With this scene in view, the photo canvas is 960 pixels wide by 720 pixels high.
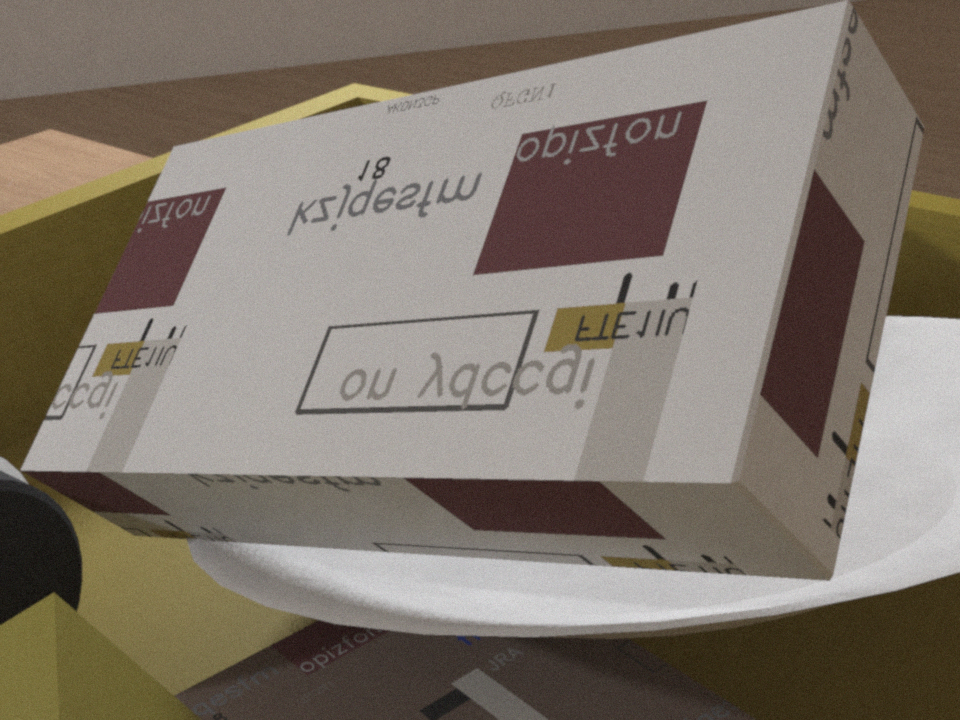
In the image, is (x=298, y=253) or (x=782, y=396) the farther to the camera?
(x=298, y=253)

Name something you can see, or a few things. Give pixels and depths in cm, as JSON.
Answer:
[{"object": "box", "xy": [515, 315], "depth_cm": 24.4}]

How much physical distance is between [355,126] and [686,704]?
14.4 cm

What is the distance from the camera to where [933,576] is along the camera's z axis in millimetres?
235

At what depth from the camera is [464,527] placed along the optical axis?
0.833 feet

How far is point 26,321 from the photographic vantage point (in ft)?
1.510

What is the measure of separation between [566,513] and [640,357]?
30 millimetres

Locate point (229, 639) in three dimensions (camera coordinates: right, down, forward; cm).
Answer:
(-6.7, 7.5, 37.3)

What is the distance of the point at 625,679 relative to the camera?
30.8 centimetres

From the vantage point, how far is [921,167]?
103.58 inches

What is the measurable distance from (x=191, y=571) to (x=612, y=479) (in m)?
0.219

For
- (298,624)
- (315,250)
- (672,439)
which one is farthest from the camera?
(298,624)

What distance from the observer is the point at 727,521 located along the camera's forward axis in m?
0.213

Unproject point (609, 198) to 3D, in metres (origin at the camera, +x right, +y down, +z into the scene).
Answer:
(0.023, -0.028, 0.245)

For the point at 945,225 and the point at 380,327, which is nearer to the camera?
the point at 380,327

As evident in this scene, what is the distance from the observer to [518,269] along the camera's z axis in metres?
0.250

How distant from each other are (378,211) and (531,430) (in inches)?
3.00

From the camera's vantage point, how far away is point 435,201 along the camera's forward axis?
0.275m
